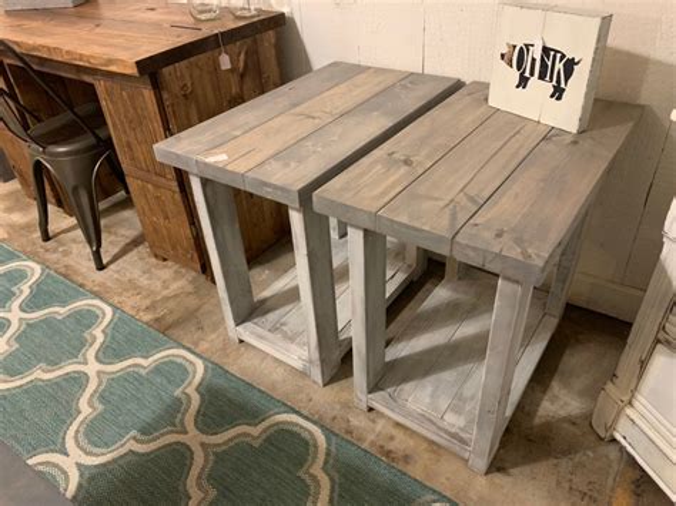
**Question:** What's the actual width across the distressed white table base at (x=451, y=348) in metres?
**Answer:** 0.40 m.

**Question:** What's the actual width across the lower wooden shelf at (x=452, y=361) in metres?
**Answer:** 0.32 m.

**Question:** Distance, the lower wooden shelf at (x=452, y=361) to the distressed white table base at (x=451, y=348) in metres?
**Answer:** 0.04 m.

